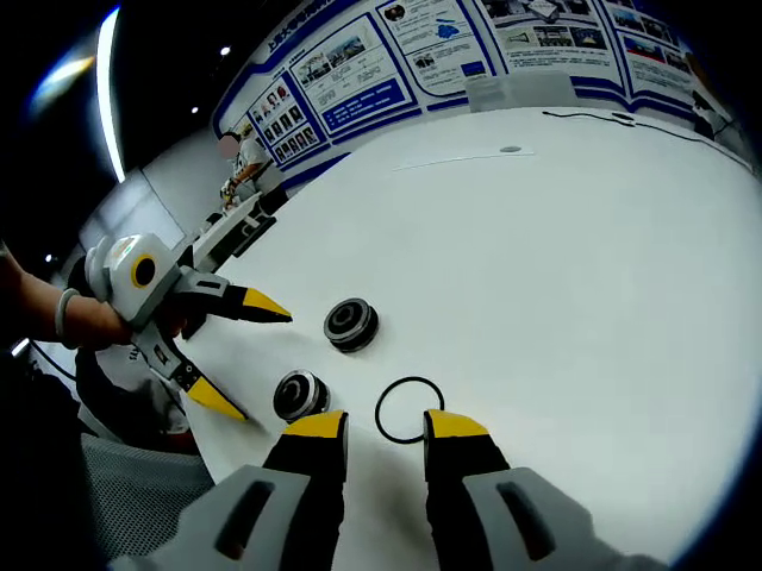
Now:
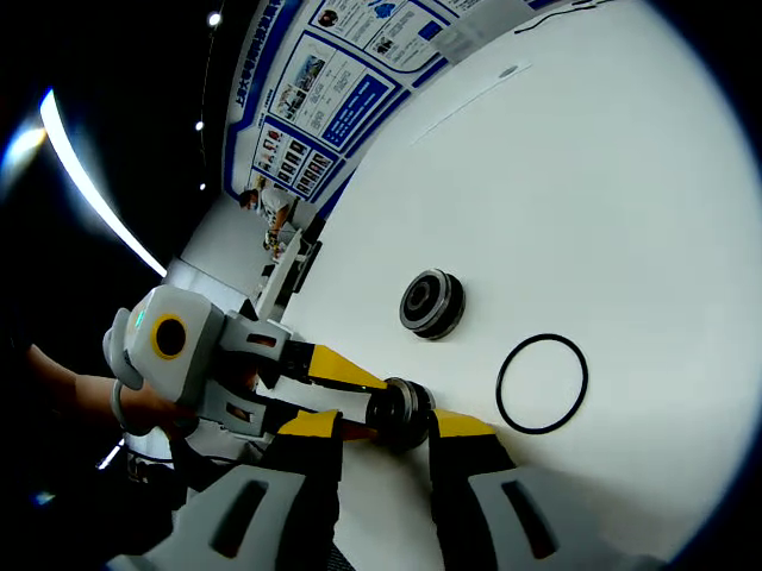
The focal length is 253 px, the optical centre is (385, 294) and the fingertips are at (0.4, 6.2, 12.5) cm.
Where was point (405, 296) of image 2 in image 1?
[333, 311]
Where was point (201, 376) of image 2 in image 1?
[152, 310]
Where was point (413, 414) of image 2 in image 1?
[313, 403]
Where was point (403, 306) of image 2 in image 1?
[328, 318]
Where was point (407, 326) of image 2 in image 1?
[327, 335]
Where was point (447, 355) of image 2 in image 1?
[349, 366]
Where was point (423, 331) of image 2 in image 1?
[338, 343]
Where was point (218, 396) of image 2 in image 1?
[153, 333]
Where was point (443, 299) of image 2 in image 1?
[361, 325]
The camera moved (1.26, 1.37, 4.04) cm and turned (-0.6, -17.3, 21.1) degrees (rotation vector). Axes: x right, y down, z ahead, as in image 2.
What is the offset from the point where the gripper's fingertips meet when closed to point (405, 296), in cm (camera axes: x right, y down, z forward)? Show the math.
Same point in image 1: (333, 311)
Lens distortion: small
Corrected for the turn = (333, 311) rotated by (0.6, 17.3, -21.1) degrees = (417, 312)
Disparity in y = 312 - 296 = 16 px
Pixels from centre = 312 - 294 = 18 px
Depth = (focal length * move down - pixels from centre * move ahead) / disparity = (253 * 1.37 - 18 * 4.04) / 16 = (346.61 - 72.72) / 16 = 273.89 / 16 = 17.1 cm
Right of the camera = (x - centre x) * depth / focal length = (405 - 385) * 17.1 / 253 = 1.4 cm
Down from the camera = (y - centre y) * depth / focal length = (296 - 294) * 17.1 / 253 = 0.1 cm
Offset = (right, down, depth) - fingertips = (1.4, 0.1, 17.1) - (0.4, 6.2, 12.5) = (1.0, -6.1, 4.6) cm
Between the fingers? no
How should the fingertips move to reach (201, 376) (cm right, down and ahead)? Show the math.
Same point in image 1: (152, 310)
Lens distortion: too large to triangulate
Depth by eye ≈ 13.3 cm
Right of the camera ≈ -12.6 cm
Down from the camera ≈ 5.7 cm
Offset = (right, down, depth) - fingertips = (-12.6, 5.7, 13.3) - (0.4, 6.2, 12.5) = (-13.0, -0.5, 0.8) cm
Between the fingers? no
